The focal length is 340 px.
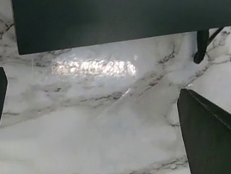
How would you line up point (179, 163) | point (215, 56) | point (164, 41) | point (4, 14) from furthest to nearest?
point (179, 163)
point (215, 56)
point (164, 41)
point (4, 14)

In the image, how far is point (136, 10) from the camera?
20.3cm

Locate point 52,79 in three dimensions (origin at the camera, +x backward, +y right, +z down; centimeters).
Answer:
(-23.0, -4.3, -0.5)

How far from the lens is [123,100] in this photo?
0.26m

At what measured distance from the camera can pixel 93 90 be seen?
24.4 centimetres

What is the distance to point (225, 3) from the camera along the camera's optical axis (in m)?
0.22

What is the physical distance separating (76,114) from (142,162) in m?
0.07

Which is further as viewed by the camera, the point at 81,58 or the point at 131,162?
the point at 131,162

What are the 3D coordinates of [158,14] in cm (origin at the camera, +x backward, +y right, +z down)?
(-20.9, 2.7, -4.6)

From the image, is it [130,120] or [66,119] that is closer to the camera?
[66,119]

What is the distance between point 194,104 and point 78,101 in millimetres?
117

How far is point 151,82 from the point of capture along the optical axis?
25.9cm

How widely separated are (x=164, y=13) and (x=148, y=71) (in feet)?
0.19

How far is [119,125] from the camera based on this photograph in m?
0.26

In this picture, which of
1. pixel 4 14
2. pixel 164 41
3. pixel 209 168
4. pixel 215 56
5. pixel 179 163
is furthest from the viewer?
pixel 179 163

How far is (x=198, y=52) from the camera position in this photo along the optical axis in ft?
0.81

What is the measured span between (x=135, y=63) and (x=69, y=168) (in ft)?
0.31

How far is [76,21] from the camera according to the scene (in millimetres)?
193

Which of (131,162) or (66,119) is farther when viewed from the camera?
(131,162)

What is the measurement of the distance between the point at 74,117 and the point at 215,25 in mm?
118

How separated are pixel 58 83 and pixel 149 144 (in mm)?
95

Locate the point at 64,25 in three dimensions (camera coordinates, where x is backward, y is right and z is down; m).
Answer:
(-0.192, -0.029, -0.036)

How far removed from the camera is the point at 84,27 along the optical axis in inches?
7.73
